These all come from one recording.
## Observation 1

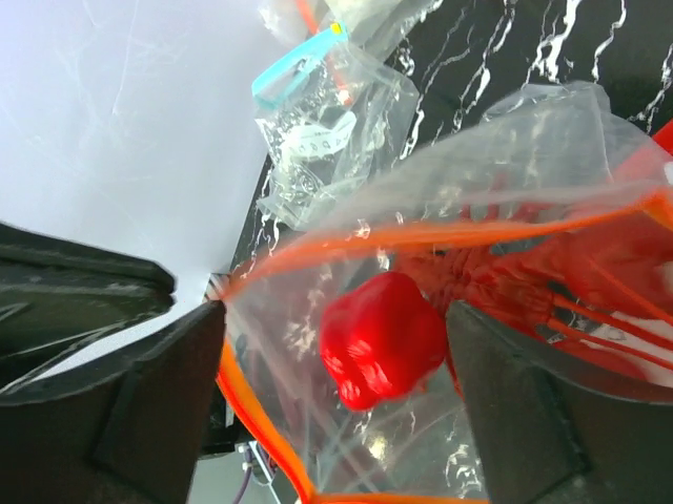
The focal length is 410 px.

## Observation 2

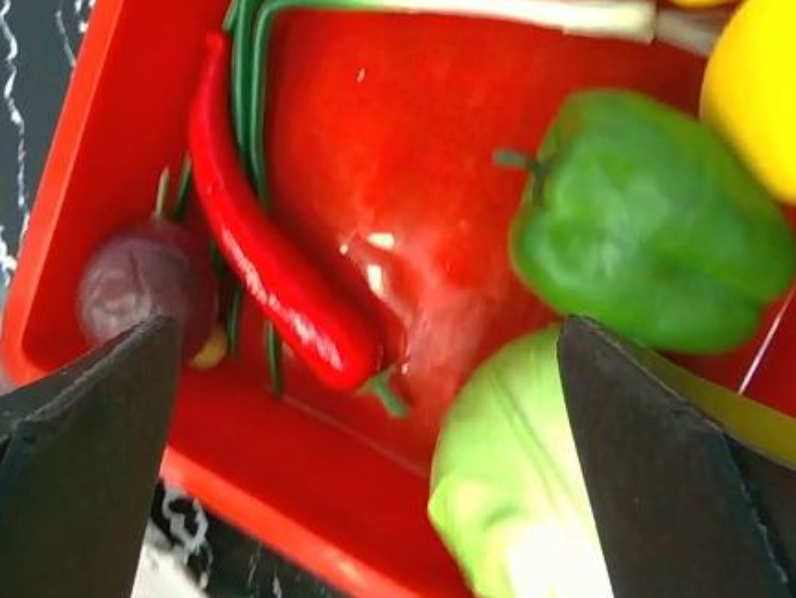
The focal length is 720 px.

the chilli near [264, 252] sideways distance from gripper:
left 0.043 m
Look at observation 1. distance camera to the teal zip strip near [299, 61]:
0.434 m
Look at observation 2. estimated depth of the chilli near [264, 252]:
0.292 m
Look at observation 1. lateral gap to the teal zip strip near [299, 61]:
left 0.041 m
